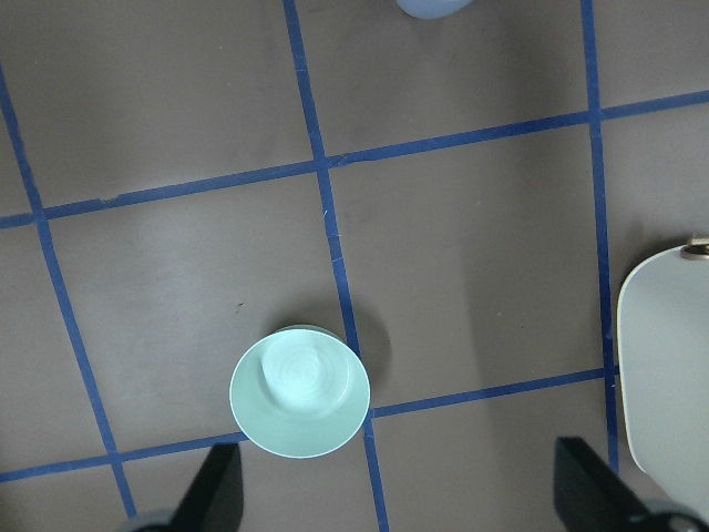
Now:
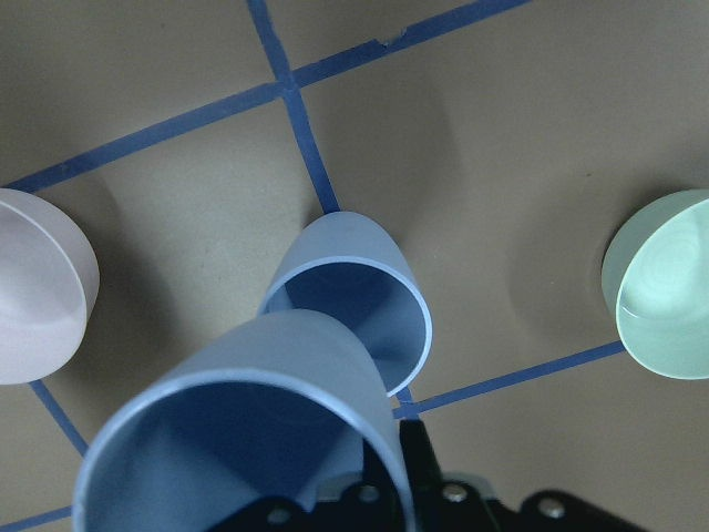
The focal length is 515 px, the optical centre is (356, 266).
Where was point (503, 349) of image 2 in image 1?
[184, 420]
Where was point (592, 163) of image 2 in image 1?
[241, 297]
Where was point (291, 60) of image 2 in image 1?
[44, 202]
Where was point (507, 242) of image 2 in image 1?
[186, 341]
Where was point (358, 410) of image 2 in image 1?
moved
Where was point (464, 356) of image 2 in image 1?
[156, 421]
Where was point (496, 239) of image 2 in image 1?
[178, 338]
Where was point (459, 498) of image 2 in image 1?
on the gripper
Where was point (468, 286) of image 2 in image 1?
[158, 368]
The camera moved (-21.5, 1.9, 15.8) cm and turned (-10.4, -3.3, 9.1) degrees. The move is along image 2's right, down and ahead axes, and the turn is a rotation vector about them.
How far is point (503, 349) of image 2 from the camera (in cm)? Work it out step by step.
Match in image 1: (184, 420)
Lens distortion: small
With the camera's turn undone = (184, 420) rotated by (10.4, 3.3, -9.1) degrees = (240, 342)
Shift in x = 240 - 503 = -263 px
Pixels from centre = 240 - 356 = -116 px
Depth = (focal length * move right - pixels from centre * move ahead) / shift = (515 * (-21.5) - (-116) * 15.8) / (-263) = (-11072.5 - (-1832.8)) / (-263) = -9239.7 / (-263) = 35.1 cm
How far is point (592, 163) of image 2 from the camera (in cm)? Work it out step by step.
Match in image 1: (241, 297)
Lens distortion: small
With the camera's turn undone = (241, 297) rotated by (10.4, 3.3, -9.1) degrees = (270, 219)
Shift in x = 270 - 592 = -322 px
Pixels from centre = 270 - 356 = -86 px
Depth = (focal length * move right - pixels from centre * move ahead) / shift = (515 * (-21.5) - (-86) * 15.8) / (-322) = (-11072.5 - (-1358.8)) / (-322) = -9713.7 / (-322) = 30.2 cm
